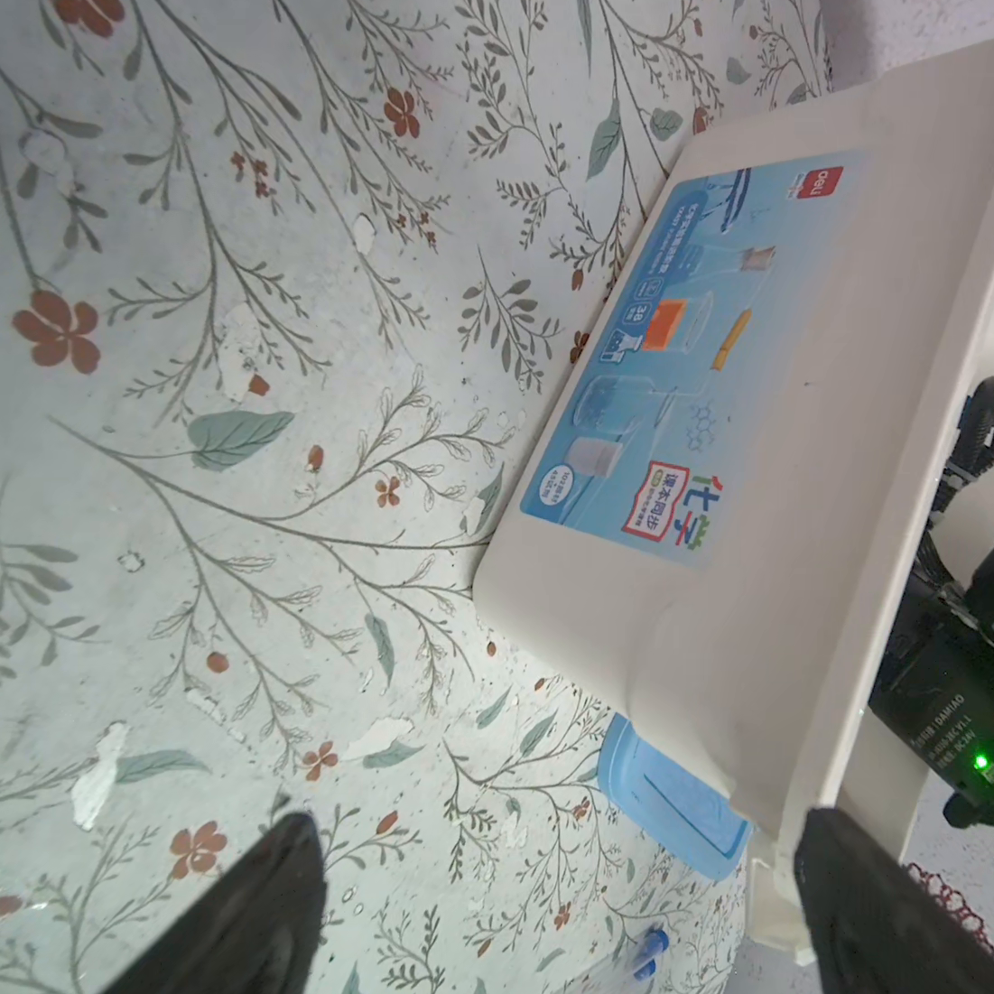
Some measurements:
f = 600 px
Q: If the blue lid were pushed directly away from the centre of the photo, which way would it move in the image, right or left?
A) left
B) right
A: B
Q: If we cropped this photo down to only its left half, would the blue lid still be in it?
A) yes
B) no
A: B
